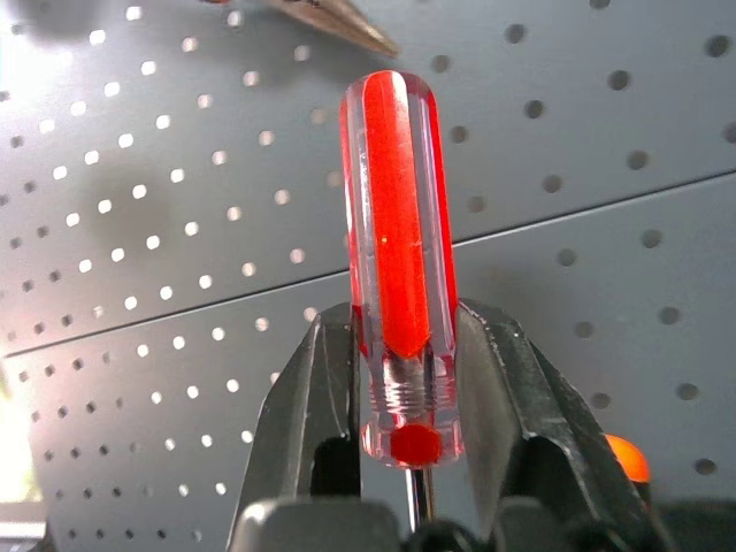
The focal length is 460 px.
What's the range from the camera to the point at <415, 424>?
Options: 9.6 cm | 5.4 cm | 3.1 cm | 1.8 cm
9.6 cm

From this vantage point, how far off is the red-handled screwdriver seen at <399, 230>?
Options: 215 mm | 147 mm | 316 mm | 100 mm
100 mm

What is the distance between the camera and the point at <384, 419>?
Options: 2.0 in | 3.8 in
3.8 in

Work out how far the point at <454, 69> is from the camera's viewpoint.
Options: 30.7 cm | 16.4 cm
16.4 cm

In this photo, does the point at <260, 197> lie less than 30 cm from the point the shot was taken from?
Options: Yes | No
Yes

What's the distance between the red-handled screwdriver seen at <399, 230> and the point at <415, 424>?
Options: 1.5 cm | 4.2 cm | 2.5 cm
4.2 cm

